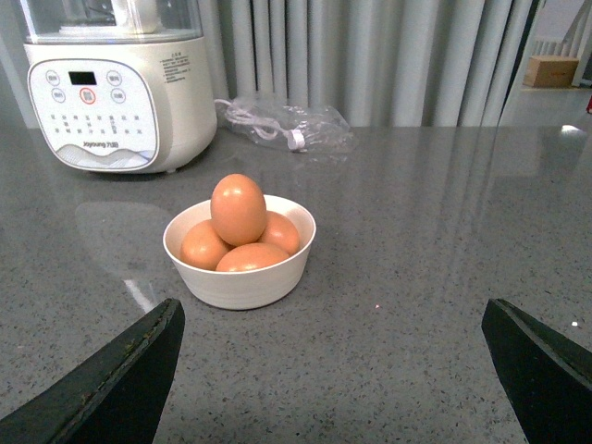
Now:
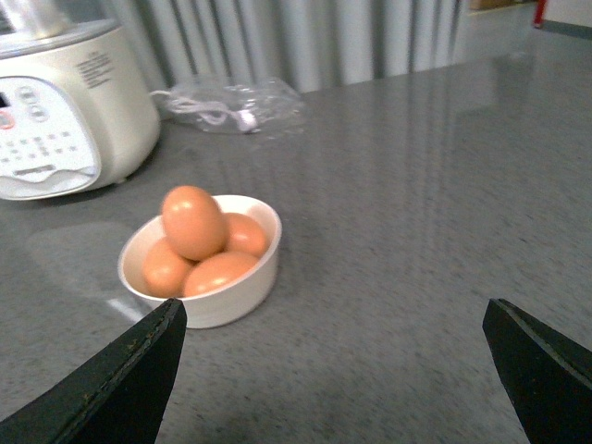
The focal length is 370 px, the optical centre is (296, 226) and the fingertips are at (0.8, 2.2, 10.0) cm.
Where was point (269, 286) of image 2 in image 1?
[293, 284]
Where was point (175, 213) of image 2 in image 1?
[225, 197]
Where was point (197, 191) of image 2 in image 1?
[249, 182]
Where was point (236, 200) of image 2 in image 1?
[278, 201]
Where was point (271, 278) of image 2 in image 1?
[297, 277]
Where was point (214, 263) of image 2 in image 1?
[249, 249]
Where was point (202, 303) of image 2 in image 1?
[230, 282]
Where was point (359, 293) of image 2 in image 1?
[377, 308]
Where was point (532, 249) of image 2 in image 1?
[555, 302]
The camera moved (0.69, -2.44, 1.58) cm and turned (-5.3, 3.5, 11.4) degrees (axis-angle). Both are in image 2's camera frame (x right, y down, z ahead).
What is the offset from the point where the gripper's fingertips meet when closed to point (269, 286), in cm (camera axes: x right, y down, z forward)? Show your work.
Match in image 1: (293, 284)
Lens distortion: small
With the camera's turn undone = (293, 284) rotated by (5.3, -3.5, -11.4) degrees = (279, 251)
Parallax in y = 251 − 286 = -35 px
Pixels from centre = 251 − 226 = 25 px
Depth = (focal length × move down − pixels from centre × move ahead) ÷ parallax = (370 × (-2.44) − 25 × 1.58) ÷ (-35) = (-902.8 − 39.5) ÷ (-35) = -942.3 ÷ (-35) = 26.9 cm
Right of the camera = (x − centre x) × depth ÷ focal length = (269 − 296) × 26.9 ÷ 370 = -2.0 cm
Down from the camera = (y − centre y) × depth ÷ focal length = (286 − 226) × 26.9 ÷ 370 = 4.4 cm
Offset = (right, down, depth) − fingertips = (-2.0, 4.4, 26.9) − (0.8, 2.2, 10.0) = (-2.8, 2.2, 16.9) cm
Would the fingertips close on that exact spot? no
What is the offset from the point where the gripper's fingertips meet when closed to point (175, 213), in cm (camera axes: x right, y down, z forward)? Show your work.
Match in image 1: (225, 197)
Lens distortion: small
With the camera's turn undone = (225, 197) rotated by (5.3, -3.5, -11.4) degrees = (193, 179)
Parallax in y = 179 − 213 = -34 px
Pixels from centre = 179 − 226 = -47 px
Depth = (focal length × move down − pixels from centre × move ahead) ÷ parallax = (370 × (-2.44) − (-47) × 1.58) ÷ (-34) = (-902.8 − (-74.26)) ÷ (-34) = -828.54 ÷ (-34) = 24.4 cm
Right of the camera = (x − centre x) × depth ÷ focal length = (175 − 296) × 24.4 ÷ 370 = -8.0 cm
Down from the camera = (y − centre y) × depth ÷ focal length = (213 − 226) × 24.4 ÷ 370 = -0.9 cm
Offset = (right, down, depth) − fingertips = (-8.0, -0.9, 24.4) − (0.8, 2.2, 10.0) = (-8.8, -3.1, 14.4) cm
Would the fingertips close on that exact spot? no
